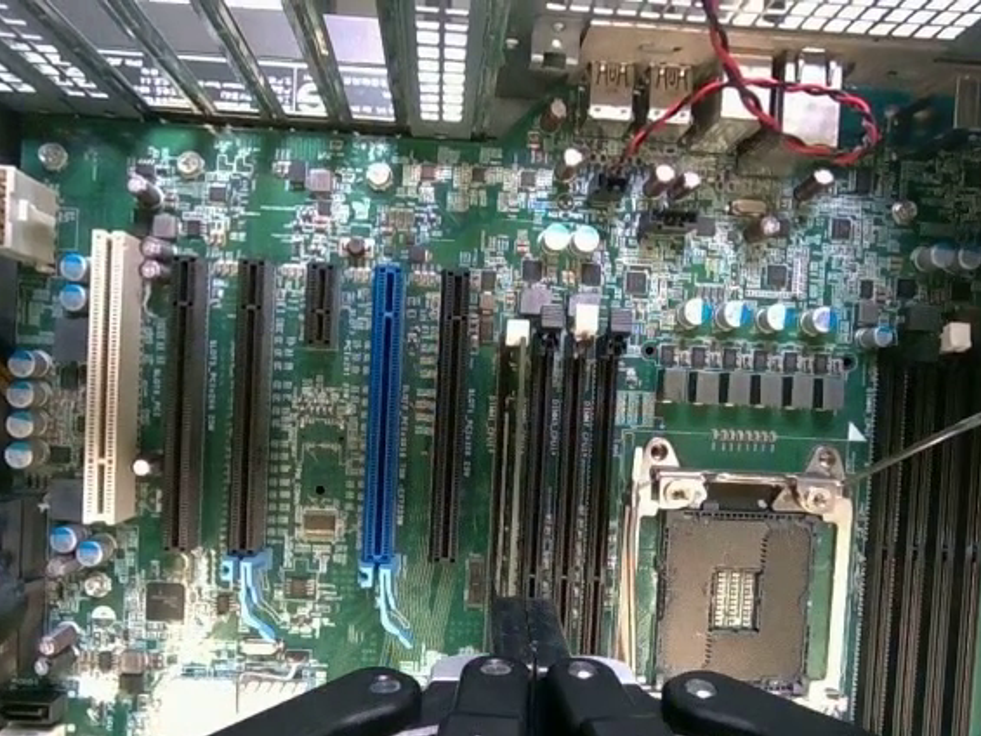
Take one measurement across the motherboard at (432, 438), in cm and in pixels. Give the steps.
Physical size ≈ 27.0 cm
Edges: (7, 455), (873, 421)
Size in pixels = √((873 - 7)² + (455 - 421)²) = 867 px
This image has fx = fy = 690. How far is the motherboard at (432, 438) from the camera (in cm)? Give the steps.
Distance = focal length × physical size / size in pixels = 690 × 27.0 / 867 = 21.5 cm
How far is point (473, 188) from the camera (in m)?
0.21
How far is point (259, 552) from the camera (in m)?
0.21
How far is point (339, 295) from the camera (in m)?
0.21
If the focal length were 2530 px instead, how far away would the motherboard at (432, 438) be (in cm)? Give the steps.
Distance = focal length × physical size / size in pixels = 2530 × 27.0 / 867 = 78.8 cm
